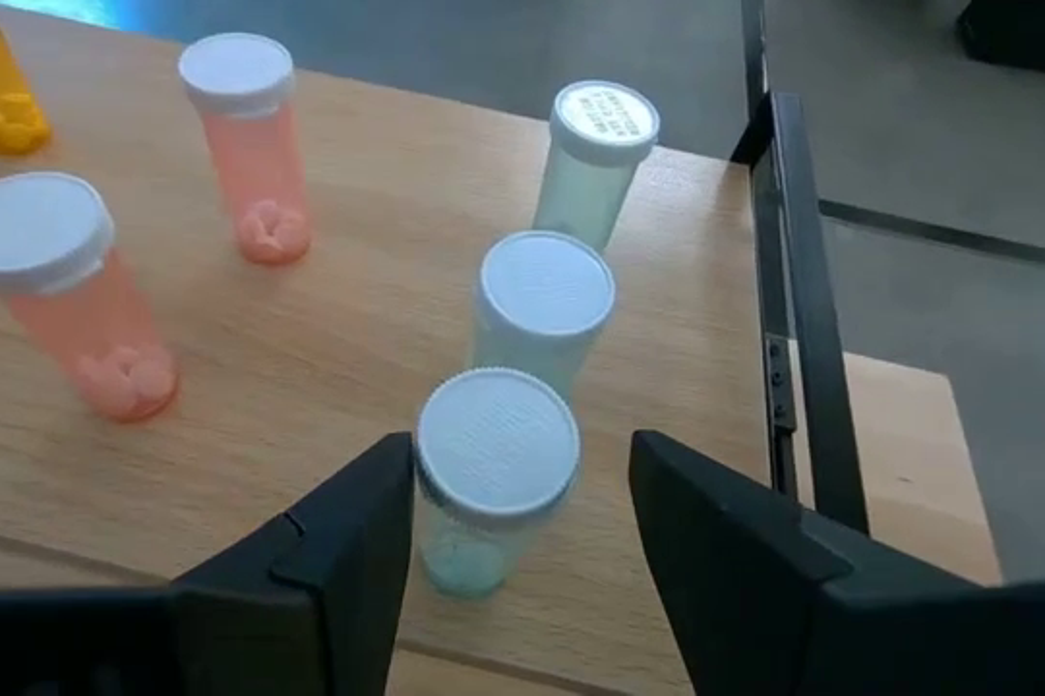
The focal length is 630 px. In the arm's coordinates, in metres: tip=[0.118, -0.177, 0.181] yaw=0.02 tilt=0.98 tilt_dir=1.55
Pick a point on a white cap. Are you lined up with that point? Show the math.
White cap: pixel (28, 229)
Going straight down, the gripper lands at: (534, 455)
Offset right in the picture ~ -0.092 m
Offset up in the picture ~ 0.034 m
Picture right, in the arm's axes = (cos(yaw), sin(yaw)) = (cos(0.02), sin(0.02)) = (1.000, 0.020)
Picture up, in the arm's axes = (-sin(yaw), cos(yaw)) = (-0.020, 1.000)
Move = offset right * picture right + offset up * picture up = -0.092 * (1.000, 0.020) + 0.034 * (-0.020, 1.000) = (-0.093, 0.032) m
New position = tip + move = (0.118, -0.177) + (-0.093, 0.032) = (0.025, -0.145) m
Length of the move = sqrt((-0.093)**2 + 0.032**2) = 0.098 m
Lined up (within 0.02 m)? 0.098 >= 0.02, so no
